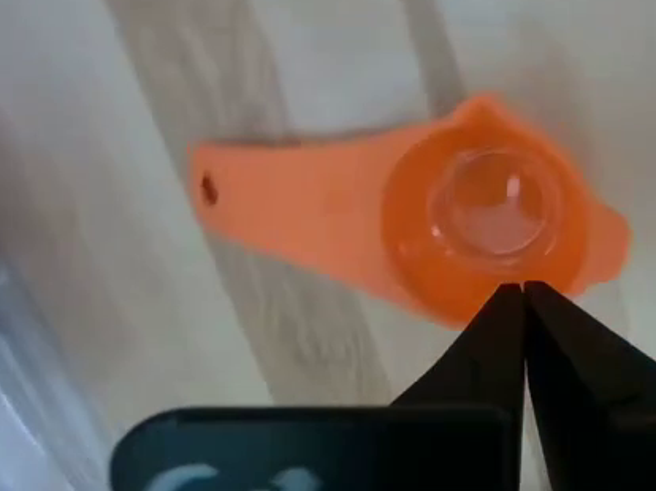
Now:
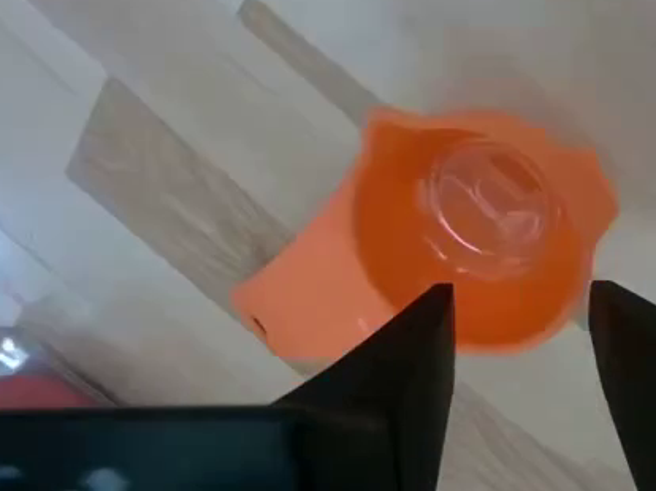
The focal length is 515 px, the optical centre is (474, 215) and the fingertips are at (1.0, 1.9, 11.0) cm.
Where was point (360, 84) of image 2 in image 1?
[452, 52]
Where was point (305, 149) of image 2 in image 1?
[361, 66]
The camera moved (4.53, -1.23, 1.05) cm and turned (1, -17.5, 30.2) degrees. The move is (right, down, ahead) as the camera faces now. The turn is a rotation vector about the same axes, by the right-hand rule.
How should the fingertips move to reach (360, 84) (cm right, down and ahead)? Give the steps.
Same point in image 1: (452, 52)
Lens distortion: small
Without the rotation = (452, 52) rotated by (-1, 17.5, -30.2) degrees = (526, 53)
Parallax in x = 526 - 360 = 166 px
Pixels from centre = 526 - 474 = 52 px
Depth = (focal length × move right - pixels from centre × move ahead) / parallax = (515 × 4.53 - 52 × 1.05) / 166 = (2332.95 - 54.6) / 166 = 2278.35 / 166 = 13.7 cm
Right of the camera = (x - centre x) × depth / focal length = (360 - 474) × 13.7 / 515 = -3.0 cm
Down from the camera = (y - centre y) × depth / focal length = (84 - 215) × 13.7 / 515 = -3.5 cm
Offset = (right, down, depth) - fingertips = (-3.0, -3.5, 13.7) - (1.0, 1.9, 11.0) = (-4.0, -5.4, 2.7) cm
Between the fingers? no
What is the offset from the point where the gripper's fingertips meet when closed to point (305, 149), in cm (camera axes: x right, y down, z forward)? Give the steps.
Same point in image 1: (361, 66)
Lens distortion: small
Without the rotation = (361, 66) rotated by (-1, 17.5, -30.2) degrees = (459, 115)
Parallax in x = 459 - 305 = 154 px
Pixels from centre = 459 - 474 = -15 px
Depth = (focal length × move right - pixels from centre × move ahead) / parallax = (515 × 4.53 - (-15) × 1.05) / 154 = (2332.95 - (-15.75)) / 154 = 2348.7 / 154 = 15.3 cm
Right of the camera = (x - centre x) × depth / focal length = (305 - 474) × 15.3 / 515 = -5.0 cm
Down from the camera = (y - centre y) × depth / focal length = (149 - 215) × 15.3 / 515 = -2.0 cm
Offset = (right, down, depth) - fingertips = (-5.0, -2.0, 15.3) - (1.0, 1.9, 11.0) = (-6.0, -3.9, 4.3) cm
Between the fingers? no
